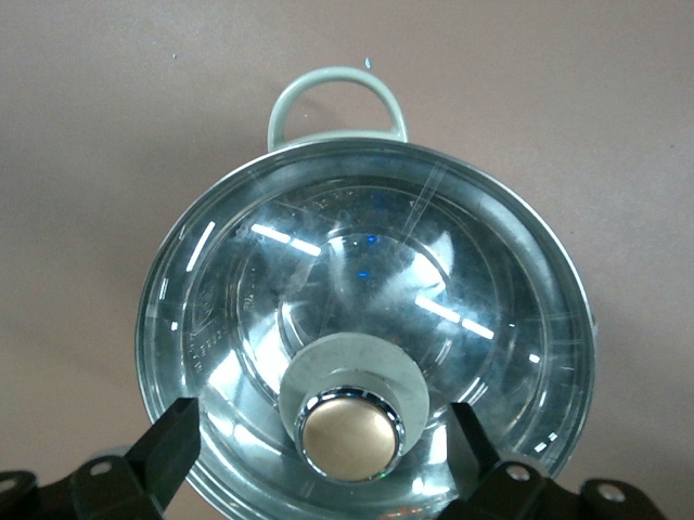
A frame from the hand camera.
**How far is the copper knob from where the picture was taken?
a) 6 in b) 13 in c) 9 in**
a

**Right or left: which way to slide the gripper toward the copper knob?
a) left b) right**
b

